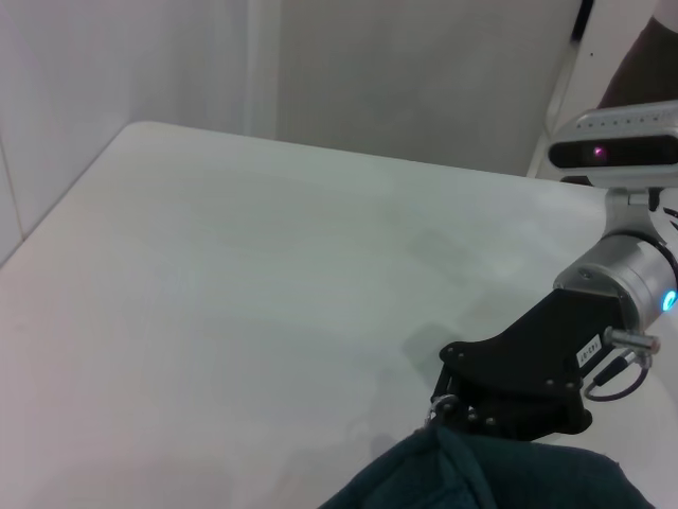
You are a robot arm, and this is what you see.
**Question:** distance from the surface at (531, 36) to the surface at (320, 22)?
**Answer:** 0.51 meters

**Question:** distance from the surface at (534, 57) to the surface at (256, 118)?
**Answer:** 0.70 meters

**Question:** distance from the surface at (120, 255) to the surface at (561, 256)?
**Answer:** 0.40 meters

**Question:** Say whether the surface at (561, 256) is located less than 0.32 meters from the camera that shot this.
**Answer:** No

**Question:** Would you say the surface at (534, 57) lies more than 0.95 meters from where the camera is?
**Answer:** Yes

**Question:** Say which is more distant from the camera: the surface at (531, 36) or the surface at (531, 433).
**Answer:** The surface at (531, 36)

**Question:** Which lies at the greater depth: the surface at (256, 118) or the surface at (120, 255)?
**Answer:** The surface at (256, 118)

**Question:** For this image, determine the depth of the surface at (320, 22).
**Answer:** 1.59 meters

